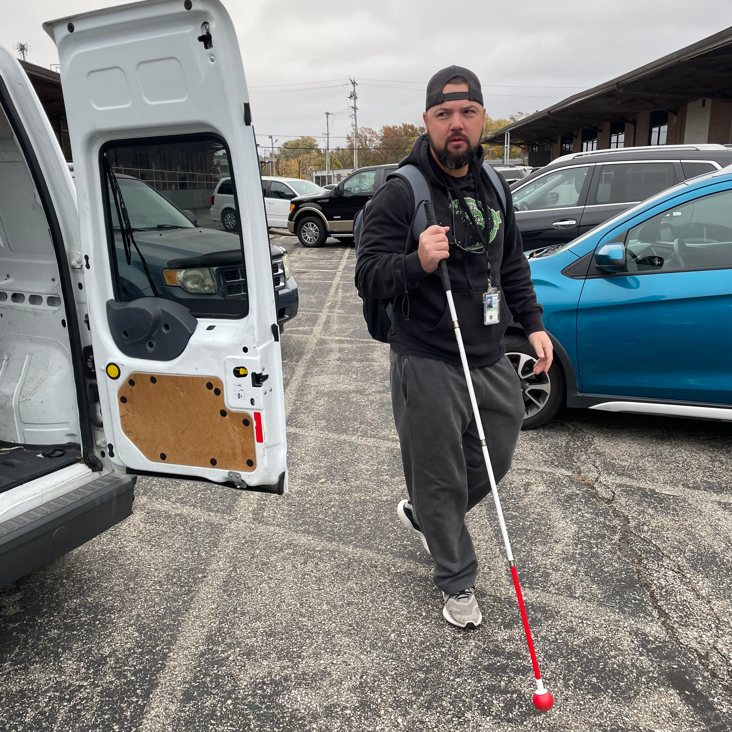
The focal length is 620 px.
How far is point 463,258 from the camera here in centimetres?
243

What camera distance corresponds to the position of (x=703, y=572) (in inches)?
113

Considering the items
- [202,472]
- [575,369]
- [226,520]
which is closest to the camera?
[202,472]

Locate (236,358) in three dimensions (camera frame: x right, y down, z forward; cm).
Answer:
(-50, -3, 238)

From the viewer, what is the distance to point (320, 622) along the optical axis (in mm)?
2600

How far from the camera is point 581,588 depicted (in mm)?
2785

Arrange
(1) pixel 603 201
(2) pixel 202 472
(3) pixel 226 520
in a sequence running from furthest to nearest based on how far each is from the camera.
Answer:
(1) pixel 603 201, (3) pixel 226 520, (2) pixel 202 472

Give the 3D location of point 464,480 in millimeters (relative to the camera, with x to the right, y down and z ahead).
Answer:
(402, 466, 2541)

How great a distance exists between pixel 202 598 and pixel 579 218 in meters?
6.48

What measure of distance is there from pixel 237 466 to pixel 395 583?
0.94m

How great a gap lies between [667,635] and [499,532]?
95 centimetres

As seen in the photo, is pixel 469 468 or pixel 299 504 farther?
pixel 299 504

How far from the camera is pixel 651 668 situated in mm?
2316

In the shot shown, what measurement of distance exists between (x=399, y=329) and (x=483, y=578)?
4.09 feet

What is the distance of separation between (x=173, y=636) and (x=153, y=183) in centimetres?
181

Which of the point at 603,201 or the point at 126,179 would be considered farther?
the point at 603,201

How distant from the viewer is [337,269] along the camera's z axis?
41.2ft

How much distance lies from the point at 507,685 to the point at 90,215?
2.39 metres

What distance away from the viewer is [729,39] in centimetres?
1262

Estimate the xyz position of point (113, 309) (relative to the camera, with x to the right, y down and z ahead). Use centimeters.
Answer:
(-104, -23, 255)

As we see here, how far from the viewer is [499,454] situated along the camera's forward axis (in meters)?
2.68

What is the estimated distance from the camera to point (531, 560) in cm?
300

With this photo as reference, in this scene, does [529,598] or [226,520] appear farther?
[226,520]
